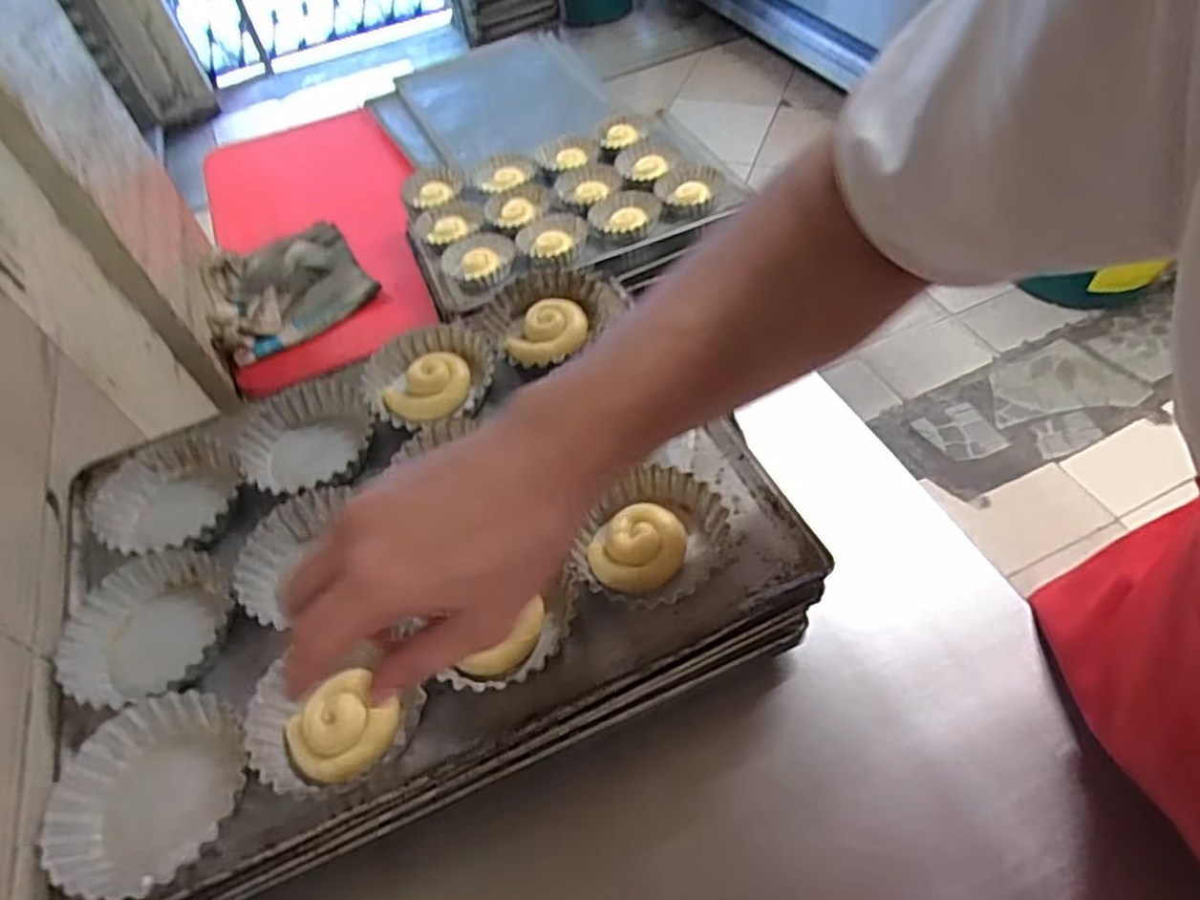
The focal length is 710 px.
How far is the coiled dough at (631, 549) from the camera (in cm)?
43.6
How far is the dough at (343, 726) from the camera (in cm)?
38.9
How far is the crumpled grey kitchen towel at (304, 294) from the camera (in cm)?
108.0
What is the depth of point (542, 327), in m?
0.552
